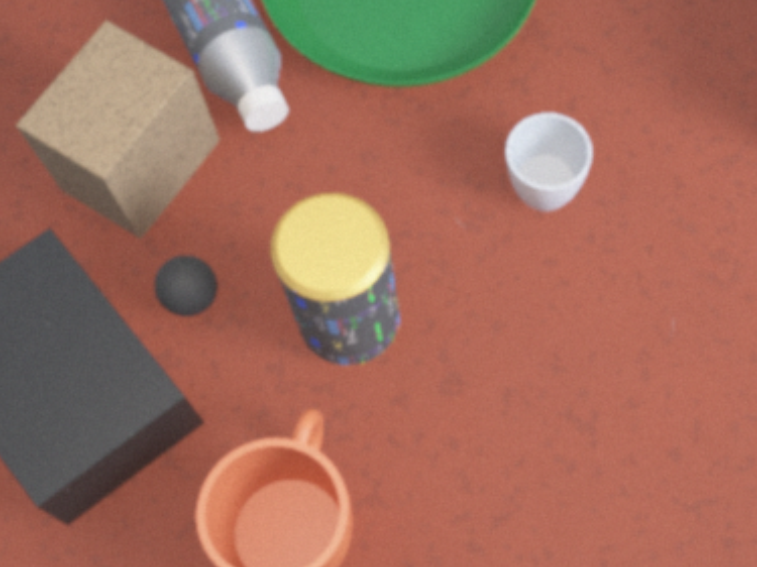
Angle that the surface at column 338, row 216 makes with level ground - 0 deg
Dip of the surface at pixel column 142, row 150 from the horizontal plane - 89 deg
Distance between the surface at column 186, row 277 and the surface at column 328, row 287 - 5.3 inches
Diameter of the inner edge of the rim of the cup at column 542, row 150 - 2.0 inches
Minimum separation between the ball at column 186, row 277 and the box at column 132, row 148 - 1.4 inches
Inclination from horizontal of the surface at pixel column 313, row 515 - 0 deg
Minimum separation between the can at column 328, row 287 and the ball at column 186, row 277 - 2.0 inches
